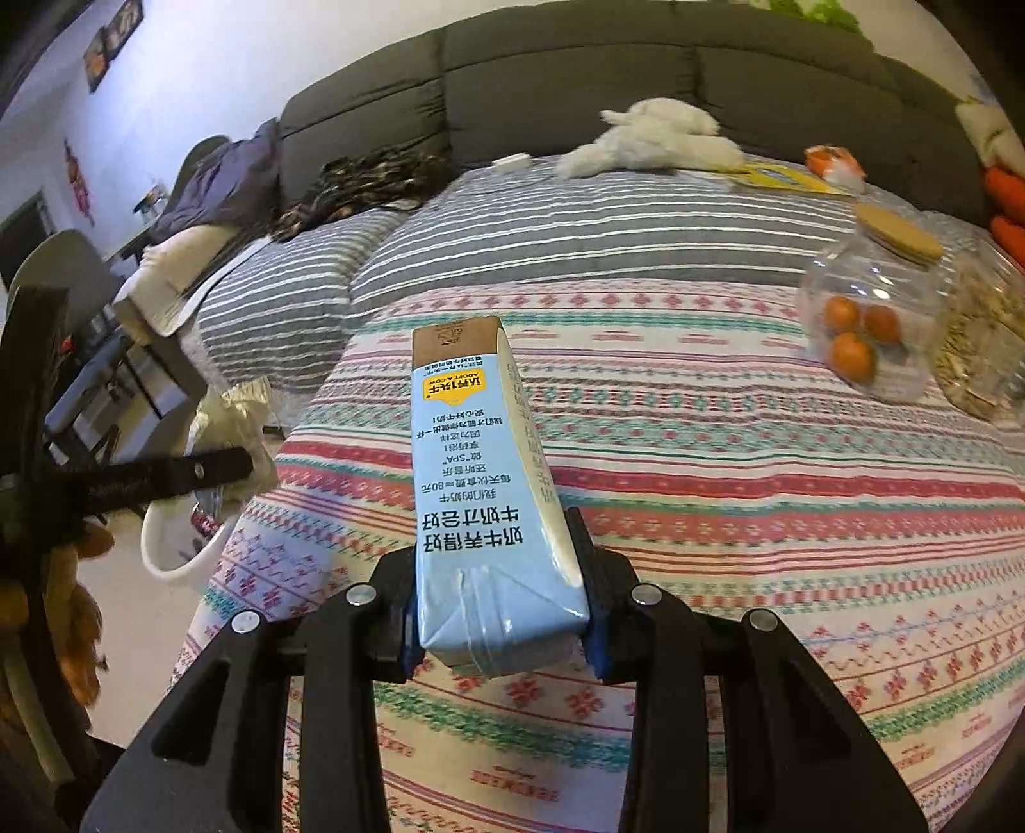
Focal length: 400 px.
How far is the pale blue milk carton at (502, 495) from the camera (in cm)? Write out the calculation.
True size: about 3.5 cm
Endpoints: (414, 504), (556, 490)
Size in the image = sqrt((556 - 414)^2 + (504 - 490)^2) = 143 px
Distance = focal length * true size / size in the image = 400 * 3.5 / 143 = 9.8 cm
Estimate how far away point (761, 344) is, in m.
0.264
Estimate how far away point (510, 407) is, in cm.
11.2
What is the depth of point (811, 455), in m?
0.191
